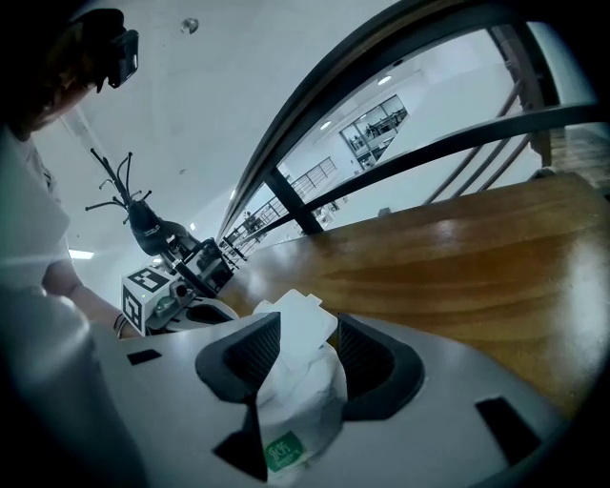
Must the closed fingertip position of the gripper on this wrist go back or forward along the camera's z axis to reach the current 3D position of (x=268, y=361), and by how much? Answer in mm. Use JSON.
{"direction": "back", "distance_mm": 31}

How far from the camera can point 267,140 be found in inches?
12.67

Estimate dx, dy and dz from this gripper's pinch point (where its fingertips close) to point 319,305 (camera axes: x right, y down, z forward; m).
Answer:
(0.027, 0.028, 0.073)

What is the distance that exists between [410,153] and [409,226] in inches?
5.74

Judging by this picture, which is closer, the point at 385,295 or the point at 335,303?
the point at 385,295

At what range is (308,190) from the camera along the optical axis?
20.095 feet

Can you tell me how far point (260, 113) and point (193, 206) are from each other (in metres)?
3.452

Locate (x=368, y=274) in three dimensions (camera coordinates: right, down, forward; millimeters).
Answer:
(79, 38, 167)

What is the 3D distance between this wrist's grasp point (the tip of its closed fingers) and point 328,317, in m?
0.064

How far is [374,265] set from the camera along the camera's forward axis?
172 mm

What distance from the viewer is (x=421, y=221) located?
166 millimetres

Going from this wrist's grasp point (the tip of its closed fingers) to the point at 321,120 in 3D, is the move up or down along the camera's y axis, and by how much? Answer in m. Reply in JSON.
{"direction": "up", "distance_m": 0.308}

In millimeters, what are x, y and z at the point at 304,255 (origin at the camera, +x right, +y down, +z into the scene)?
(0, 27, 324)

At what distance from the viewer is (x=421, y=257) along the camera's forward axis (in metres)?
0.131

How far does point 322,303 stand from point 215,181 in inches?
200.03

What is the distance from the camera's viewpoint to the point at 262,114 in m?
3.287

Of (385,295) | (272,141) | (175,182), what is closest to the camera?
(385,295)

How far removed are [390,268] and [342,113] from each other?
6.884 meters

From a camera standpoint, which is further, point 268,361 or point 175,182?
point 175,182

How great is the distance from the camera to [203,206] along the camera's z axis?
13.589 feet

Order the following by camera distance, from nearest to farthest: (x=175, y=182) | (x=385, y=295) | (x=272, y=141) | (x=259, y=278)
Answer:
(x=385, y=295)
(x=272, y=141)
(x=259, y=278)
(x=175, y=182)

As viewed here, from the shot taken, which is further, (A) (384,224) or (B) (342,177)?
(B) (342,177)

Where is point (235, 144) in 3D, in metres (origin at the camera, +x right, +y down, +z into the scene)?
(-2.032, -2.952, 3.544)

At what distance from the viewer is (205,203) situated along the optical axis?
4131mm

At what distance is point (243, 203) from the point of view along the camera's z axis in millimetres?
664

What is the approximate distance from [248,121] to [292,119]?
15.077 ft

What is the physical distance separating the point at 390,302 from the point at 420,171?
5.986 feet
